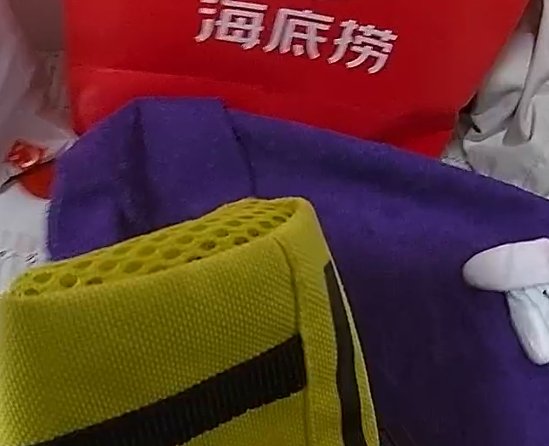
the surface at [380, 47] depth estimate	25 cm
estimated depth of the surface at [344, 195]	30 cm
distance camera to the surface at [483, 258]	28 cm
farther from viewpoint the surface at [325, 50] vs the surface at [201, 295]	The surface at [325, 50]
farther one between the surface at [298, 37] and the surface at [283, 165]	The surface at [283, 165]
